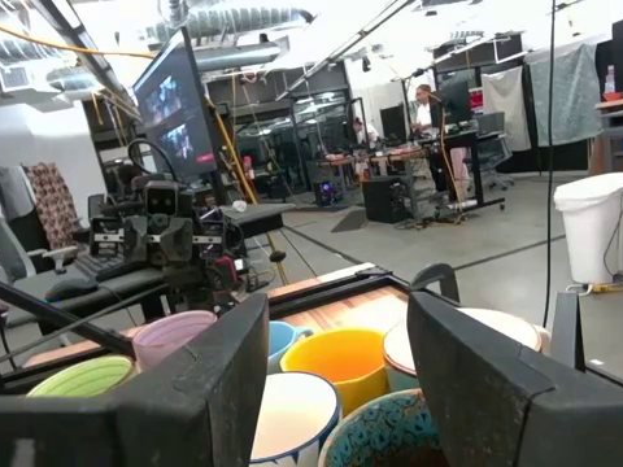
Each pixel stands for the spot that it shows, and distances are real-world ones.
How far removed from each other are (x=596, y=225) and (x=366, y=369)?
2.586m

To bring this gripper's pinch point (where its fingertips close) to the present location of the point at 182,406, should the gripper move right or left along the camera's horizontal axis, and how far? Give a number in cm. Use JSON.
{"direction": "left", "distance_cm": 2.5}

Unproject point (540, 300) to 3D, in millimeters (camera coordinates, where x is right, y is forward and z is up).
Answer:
(1319, 2431, -385)

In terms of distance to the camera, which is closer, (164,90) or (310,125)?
(164,90)

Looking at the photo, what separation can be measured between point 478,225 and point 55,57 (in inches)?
181.93

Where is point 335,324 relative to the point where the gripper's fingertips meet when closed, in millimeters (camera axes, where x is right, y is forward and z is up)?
(33, 627, -141)

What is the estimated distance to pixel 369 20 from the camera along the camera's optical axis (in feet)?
17.226

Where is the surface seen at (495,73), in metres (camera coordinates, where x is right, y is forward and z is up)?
(2.211, 5.093, 1.932)

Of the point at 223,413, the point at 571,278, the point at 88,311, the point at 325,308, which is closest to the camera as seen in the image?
the point at 223,413

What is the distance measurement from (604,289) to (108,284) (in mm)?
2618

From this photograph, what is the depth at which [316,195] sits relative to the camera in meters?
5.821

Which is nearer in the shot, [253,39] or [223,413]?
[223,413]

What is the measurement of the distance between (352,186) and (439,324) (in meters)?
5.962

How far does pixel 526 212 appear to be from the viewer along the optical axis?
4298 millimetres

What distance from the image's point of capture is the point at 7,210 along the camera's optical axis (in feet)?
12.443

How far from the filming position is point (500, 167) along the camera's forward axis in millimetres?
5164

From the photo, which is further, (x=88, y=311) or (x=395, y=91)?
(x=395, y=91)

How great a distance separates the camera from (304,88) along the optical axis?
17.926 ft

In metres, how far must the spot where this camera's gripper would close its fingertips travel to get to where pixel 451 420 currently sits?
0.037

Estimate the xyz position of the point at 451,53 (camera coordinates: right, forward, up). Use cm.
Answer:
(169.1, 512.5, 218.1)

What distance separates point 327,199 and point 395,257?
2.325m

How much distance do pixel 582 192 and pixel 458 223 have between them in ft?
6.219

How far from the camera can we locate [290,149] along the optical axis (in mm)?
5576

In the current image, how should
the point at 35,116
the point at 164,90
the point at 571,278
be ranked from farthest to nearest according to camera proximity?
the point at 35,116 > the point at 571,278 > the point at 164,90

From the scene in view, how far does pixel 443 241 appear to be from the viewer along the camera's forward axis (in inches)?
150.80

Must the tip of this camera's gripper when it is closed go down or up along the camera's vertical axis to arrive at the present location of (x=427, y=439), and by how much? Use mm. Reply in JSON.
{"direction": "down", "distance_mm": 91}

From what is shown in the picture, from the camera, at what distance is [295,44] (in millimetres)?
5298
